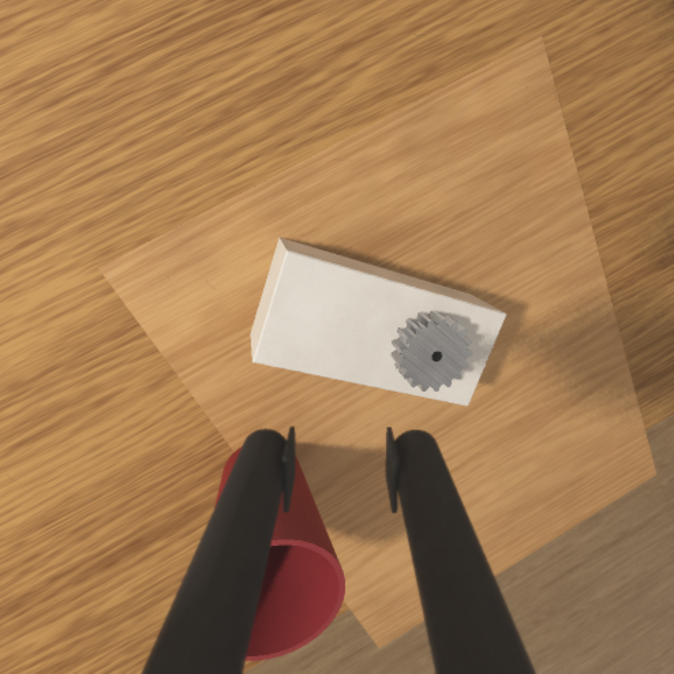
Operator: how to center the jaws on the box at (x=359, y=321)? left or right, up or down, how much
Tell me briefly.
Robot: Go 0.4 in right and 0.3 in up.
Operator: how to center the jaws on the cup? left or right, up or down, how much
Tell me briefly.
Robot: Go 1.0 in left and 5.3 in down.
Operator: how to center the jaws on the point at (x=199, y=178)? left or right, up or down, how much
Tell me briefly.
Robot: Go 2.9 in left and 3.2 in up.
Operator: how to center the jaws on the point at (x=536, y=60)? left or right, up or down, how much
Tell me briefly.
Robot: Go 4.5 in right and 5.9 in up.
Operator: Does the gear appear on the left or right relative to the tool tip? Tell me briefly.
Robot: Should be right.
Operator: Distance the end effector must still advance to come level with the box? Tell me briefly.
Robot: 4.5 in more.
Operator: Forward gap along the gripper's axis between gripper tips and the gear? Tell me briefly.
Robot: Estimated 4.4 in.
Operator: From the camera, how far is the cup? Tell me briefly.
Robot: 9.3 in, roughly.
